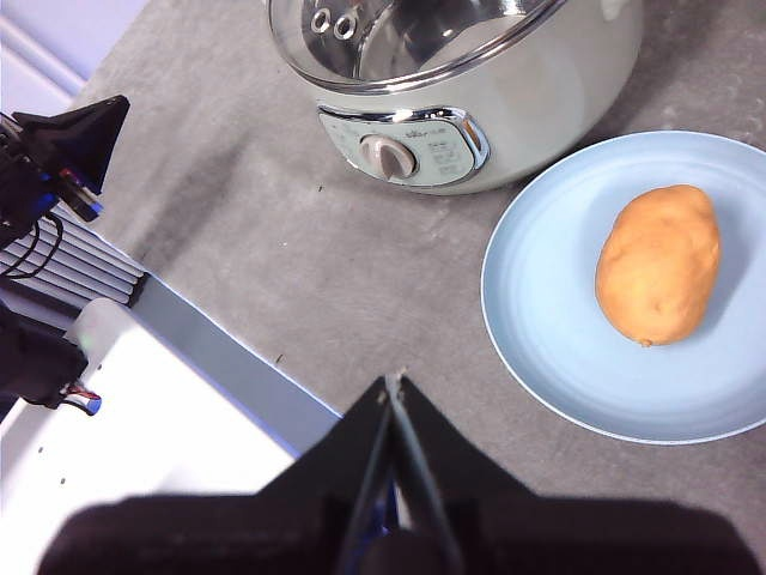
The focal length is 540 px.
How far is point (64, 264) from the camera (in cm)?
147.6
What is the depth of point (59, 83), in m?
1.277
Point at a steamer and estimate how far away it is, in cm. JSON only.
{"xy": [479, 108], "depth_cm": 32.2}
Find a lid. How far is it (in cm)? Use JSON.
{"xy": [395, 41], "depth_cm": 47.6}
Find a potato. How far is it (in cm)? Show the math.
Location: (661, 265)
Edges: (634, 340), (685, 185)
Span in pixels = √((685 - 634)² + (340 - 185)²) = 163 px
Physical span ≈ 9.2 cm
Distance from the camera = focal length × physical span / span in pixels = 540 × 9.2 / 163 = 30.5 cm
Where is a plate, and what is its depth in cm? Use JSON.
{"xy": [539, 325], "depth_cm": 35.9}
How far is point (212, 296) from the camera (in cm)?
49.7
